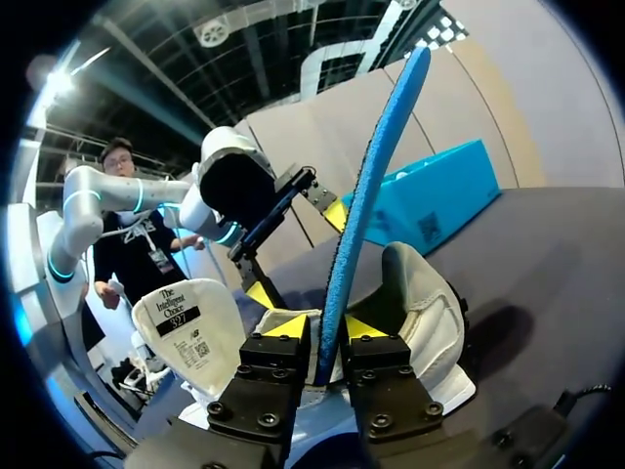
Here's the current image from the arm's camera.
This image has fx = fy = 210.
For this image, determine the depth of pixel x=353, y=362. 7.2 centimeters
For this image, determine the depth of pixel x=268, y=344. 7.8 centimeters
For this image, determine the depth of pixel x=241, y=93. 378.9 centimeters
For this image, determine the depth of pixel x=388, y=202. 34.9 centimeters
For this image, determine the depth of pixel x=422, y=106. 149.3 centimeters
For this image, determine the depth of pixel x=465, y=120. 138.0 centimeters
